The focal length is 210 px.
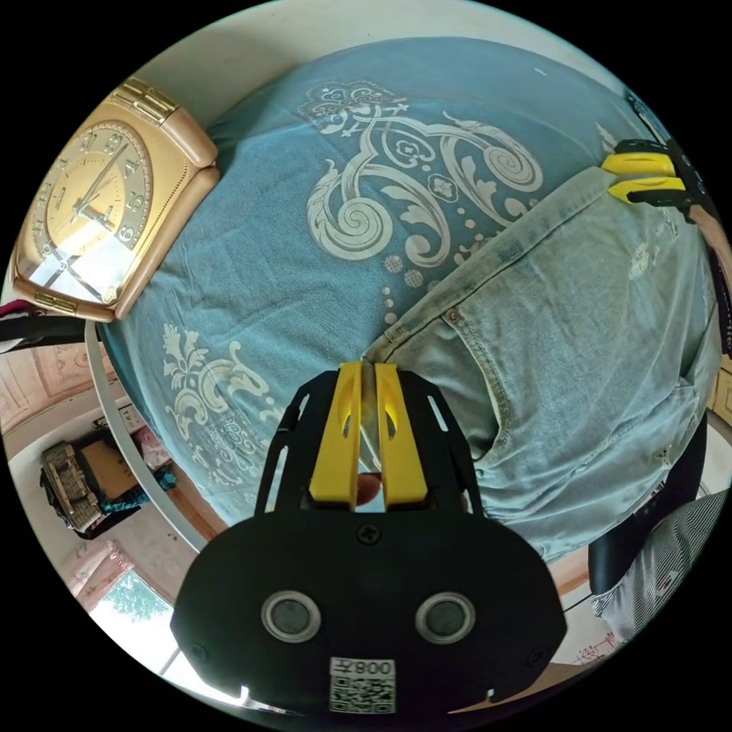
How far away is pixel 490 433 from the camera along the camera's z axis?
0.715ft

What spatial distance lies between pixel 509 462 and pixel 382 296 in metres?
0.253

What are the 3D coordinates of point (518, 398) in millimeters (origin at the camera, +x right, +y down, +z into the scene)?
(170, 29, 208)

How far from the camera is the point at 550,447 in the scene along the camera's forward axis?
7.93 inches

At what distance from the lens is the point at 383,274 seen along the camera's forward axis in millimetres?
217

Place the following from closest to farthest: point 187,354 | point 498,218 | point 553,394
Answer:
1. point 498,218
2. point 553,394
3. point 187,354

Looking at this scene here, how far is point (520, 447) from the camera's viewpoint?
217 millimetres

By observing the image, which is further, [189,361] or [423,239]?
[189,361]

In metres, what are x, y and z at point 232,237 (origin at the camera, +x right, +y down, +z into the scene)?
(-0.194, -0.191, 0.230)

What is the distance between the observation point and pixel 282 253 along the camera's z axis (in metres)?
0.227

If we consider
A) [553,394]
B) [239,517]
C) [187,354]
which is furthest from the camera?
[239,517]

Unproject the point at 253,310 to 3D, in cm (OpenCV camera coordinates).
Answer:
(-15.4, -8.2, 25.3)

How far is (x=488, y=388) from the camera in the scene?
0.675ft

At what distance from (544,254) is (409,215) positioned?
15.7 centimetres

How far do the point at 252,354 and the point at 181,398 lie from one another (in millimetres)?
230

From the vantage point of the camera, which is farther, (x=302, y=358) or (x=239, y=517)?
(x=239, y=517)

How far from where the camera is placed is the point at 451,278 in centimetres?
19.4

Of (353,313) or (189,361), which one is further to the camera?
(189,361)

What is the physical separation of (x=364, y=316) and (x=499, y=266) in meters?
0.156

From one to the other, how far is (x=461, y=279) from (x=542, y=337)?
113 millimetres

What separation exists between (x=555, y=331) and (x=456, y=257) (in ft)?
0.463

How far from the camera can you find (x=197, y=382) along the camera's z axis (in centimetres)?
30.6

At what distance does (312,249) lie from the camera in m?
0.221
